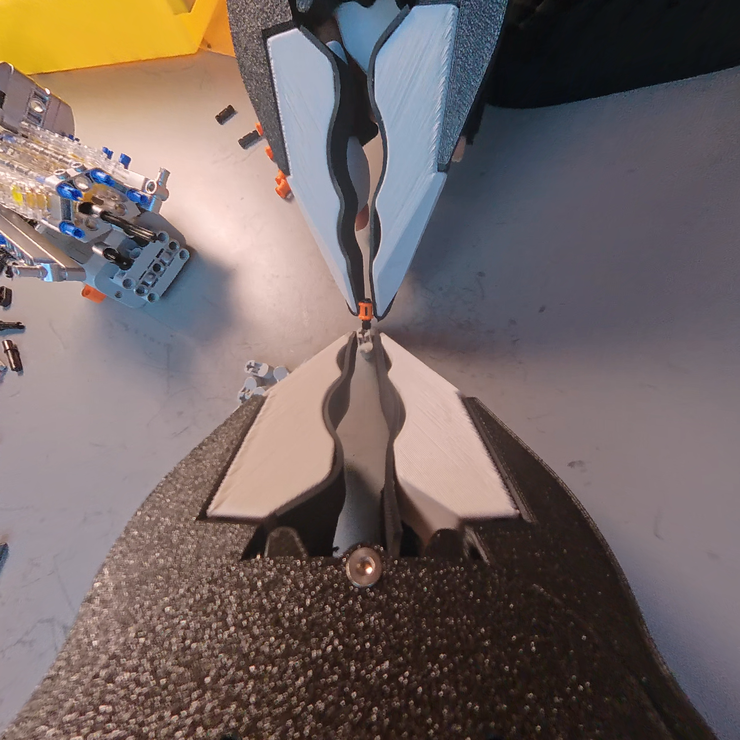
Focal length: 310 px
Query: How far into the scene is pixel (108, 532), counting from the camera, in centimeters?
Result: 16.1 centimeters or so.
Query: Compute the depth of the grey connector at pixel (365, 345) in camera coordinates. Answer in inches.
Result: Depth: 6.2 inches.
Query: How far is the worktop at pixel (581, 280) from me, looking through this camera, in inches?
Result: Depth: 6.0 inches.
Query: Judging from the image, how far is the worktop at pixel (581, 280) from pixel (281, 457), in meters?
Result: 0.161 meters or so.
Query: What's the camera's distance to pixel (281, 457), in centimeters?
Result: 7.6 centimeters.
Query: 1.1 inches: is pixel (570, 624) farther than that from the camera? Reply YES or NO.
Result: YES.
